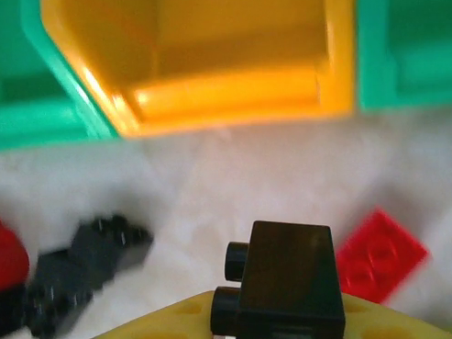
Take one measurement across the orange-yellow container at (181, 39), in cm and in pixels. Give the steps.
Physical size ~ 12.1 cm
Edges: (56, 43), (355, 43)
Size in the image = 355 - 56 = 299 px
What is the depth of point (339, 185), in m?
0.198
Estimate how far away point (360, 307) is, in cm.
8.0
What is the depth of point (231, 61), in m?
0.205
